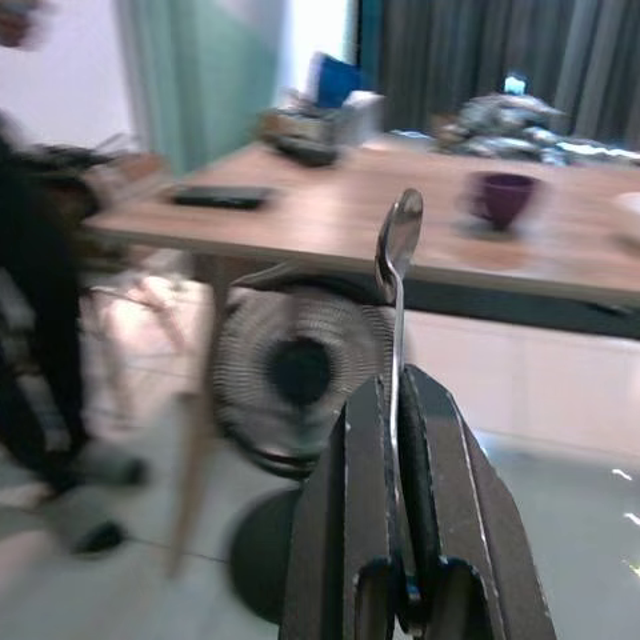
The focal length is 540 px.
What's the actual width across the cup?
83 mm
